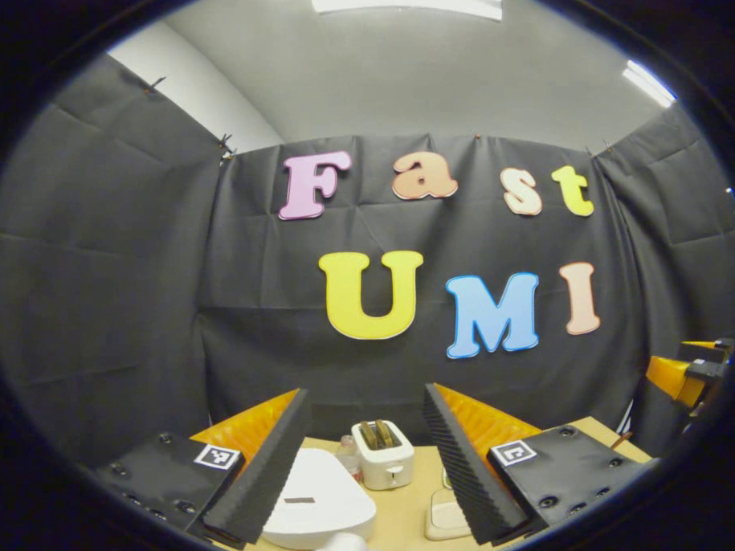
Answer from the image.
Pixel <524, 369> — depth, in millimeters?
Its depth is about 754 mm.

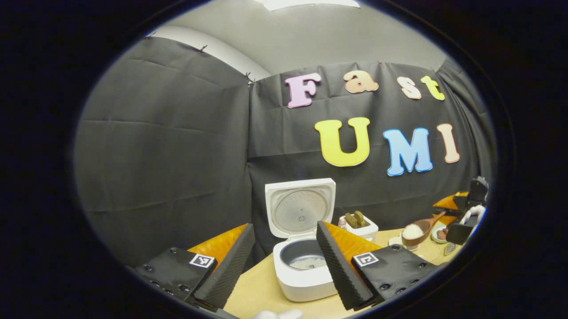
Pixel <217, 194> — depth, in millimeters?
Its depth is about 789 mm.

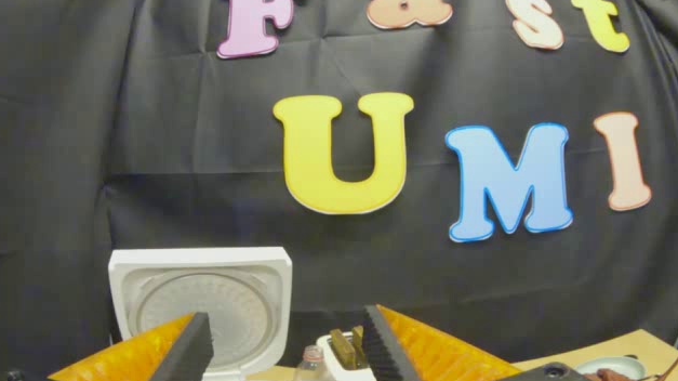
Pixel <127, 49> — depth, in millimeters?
Its depth is about 943 mm.

